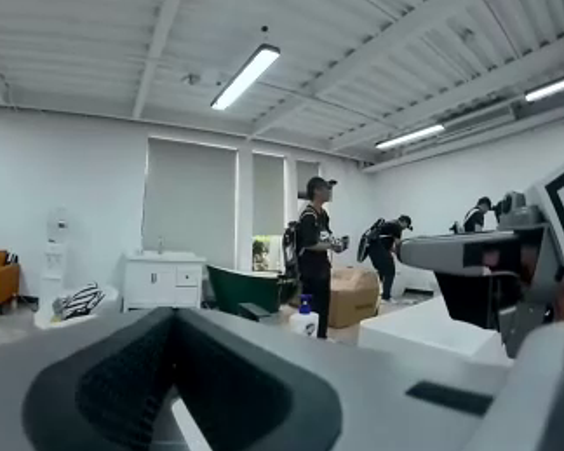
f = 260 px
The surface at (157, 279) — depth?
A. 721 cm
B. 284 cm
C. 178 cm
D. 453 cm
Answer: B.
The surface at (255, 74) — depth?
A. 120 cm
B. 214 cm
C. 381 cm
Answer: B.
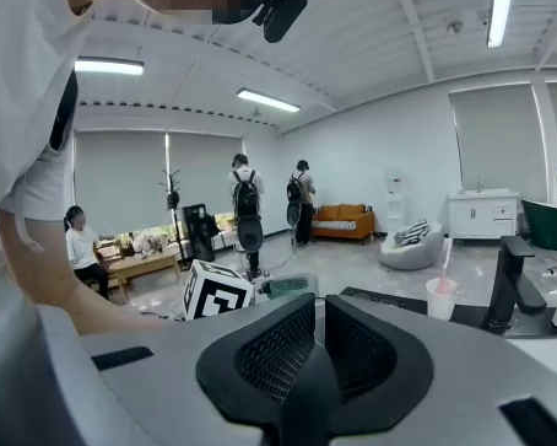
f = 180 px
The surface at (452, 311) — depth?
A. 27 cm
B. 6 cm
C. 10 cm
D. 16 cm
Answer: A.
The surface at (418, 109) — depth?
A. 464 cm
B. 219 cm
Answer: B.
